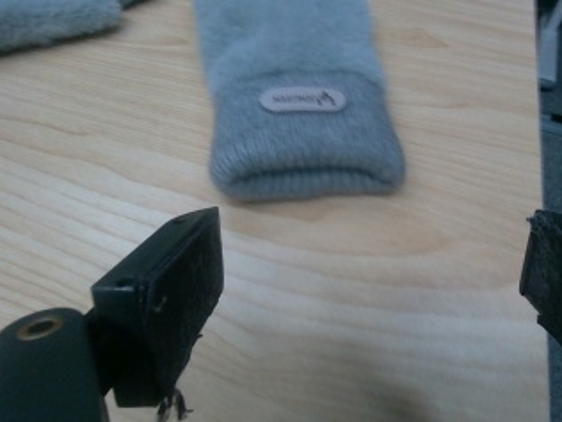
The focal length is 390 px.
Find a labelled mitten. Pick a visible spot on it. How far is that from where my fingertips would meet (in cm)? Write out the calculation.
Where the fingertips would meet: at (364, 235), depth ≈ 11.2 cm
Labelled mitten: at (301, 98), depth ≈ 16.9 cm
Forward = object depth - fingertip depth = 16.9 - 11.2 = 5.7 cm
Right of the fingertips ≈ -2.3 cm
Down from the fingertips ≈ -5.7 cm
Distance = √(forward² + right² + down²) = √(5.7² + (-2.3)² + (-5.7)²) = 8.4 cm
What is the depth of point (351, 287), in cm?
15.6
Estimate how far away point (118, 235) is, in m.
0.163
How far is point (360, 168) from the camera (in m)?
0.167
